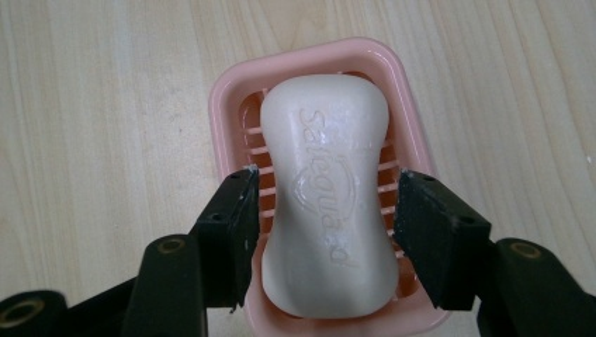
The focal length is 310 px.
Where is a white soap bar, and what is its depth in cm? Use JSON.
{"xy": [329, 263], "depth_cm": 10.4}
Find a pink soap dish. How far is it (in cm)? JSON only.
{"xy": [356, 56], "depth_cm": 12.9}
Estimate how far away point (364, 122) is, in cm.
11.0
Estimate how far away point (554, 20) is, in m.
0.16
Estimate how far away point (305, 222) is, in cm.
10.7
